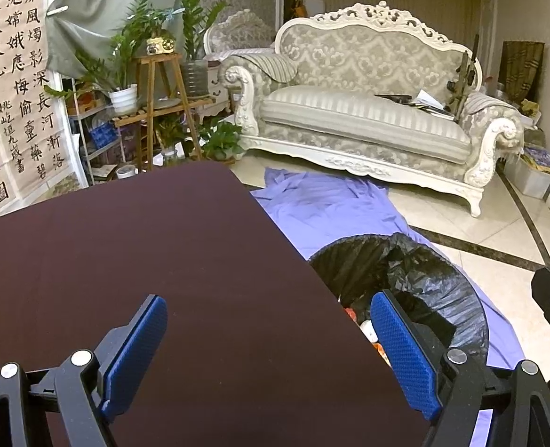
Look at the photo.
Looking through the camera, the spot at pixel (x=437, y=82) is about 163.4 centimeters away.
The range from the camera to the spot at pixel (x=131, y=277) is 25.1 centimeters.
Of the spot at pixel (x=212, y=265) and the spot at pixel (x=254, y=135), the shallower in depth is the spot at pixel (x=212, y=265).
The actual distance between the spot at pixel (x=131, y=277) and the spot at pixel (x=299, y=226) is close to 110.9 centimeters.
